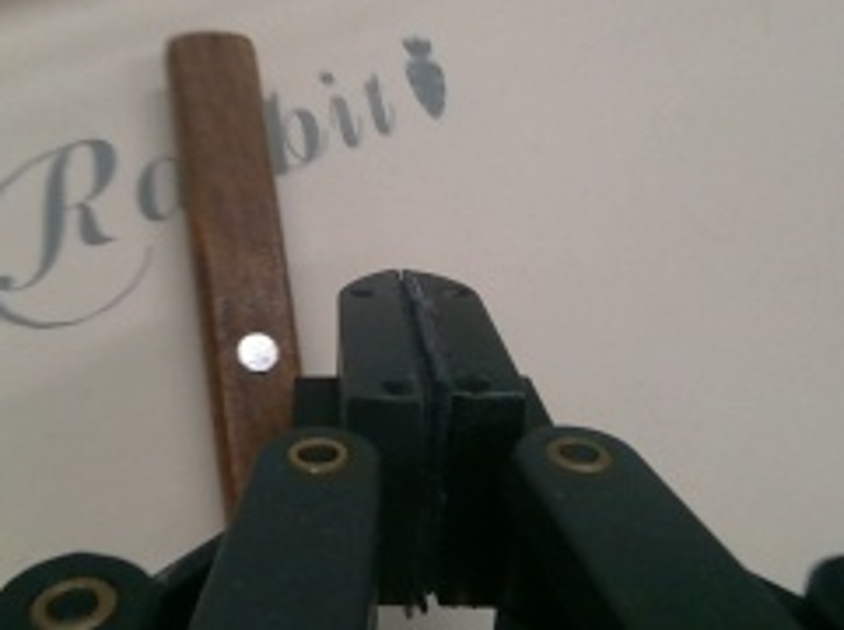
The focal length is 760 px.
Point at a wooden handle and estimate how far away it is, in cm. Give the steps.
Position in the image: (253, 358)
Edge pixels: (197, 275), (284, 264)
Apparent size = √((284 - 197)² + (275 - 264)²) = 88 px
Actual size ≈ 1.3 cm
Distance = focal length · actual size / apparent size = 760 · 1.3 / 88 = 11.2 cm
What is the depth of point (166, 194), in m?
0.134
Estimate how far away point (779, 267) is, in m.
0.160
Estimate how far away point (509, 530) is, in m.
0.080
